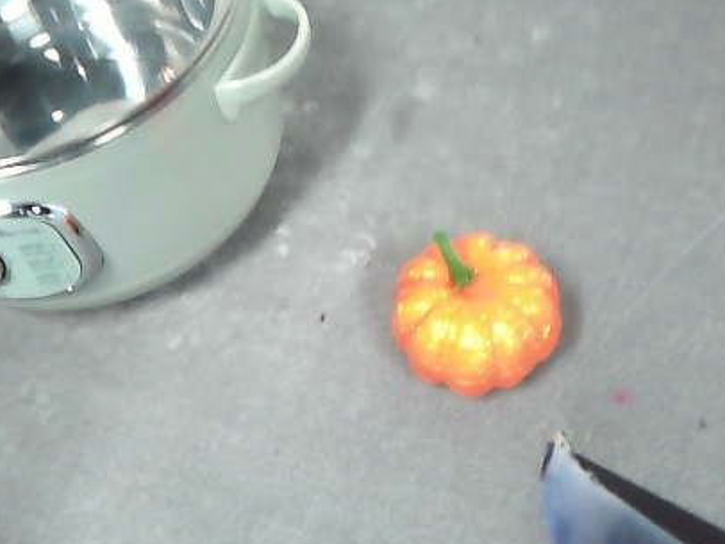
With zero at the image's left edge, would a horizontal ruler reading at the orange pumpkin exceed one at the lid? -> yes
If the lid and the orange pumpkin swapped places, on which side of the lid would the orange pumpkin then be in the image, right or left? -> left
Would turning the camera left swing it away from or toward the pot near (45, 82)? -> toward
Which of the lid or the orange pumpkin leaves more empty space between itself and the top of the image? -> the orange pumpkin
